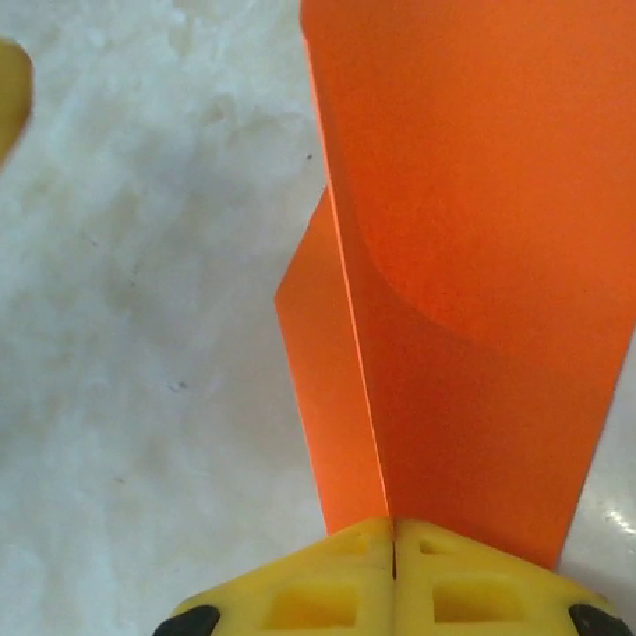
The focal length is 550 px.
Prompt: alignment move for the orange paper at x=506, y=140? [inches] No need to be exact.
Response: 1 inch right; 2 inches up

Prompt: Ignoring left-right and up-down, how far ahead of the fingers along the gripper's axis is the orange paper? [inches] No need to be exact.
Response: Roughly 3 inches

